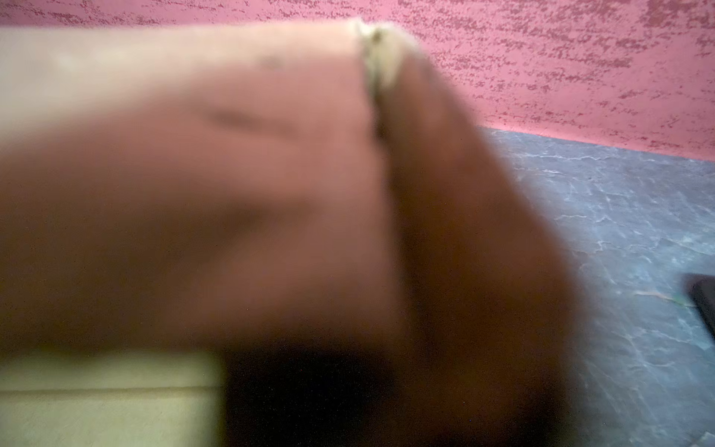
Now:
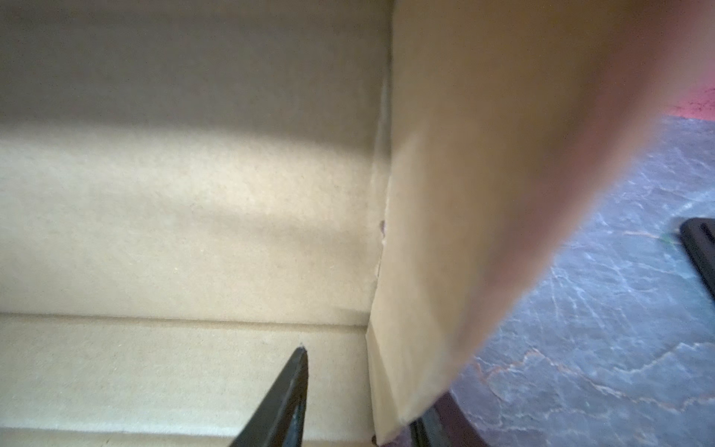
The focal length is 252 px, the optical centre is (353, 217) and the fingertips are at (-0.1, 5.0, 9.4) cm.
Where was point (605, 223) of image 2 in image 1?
[613, 281]
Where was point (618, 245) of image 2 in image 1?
[629, 308]
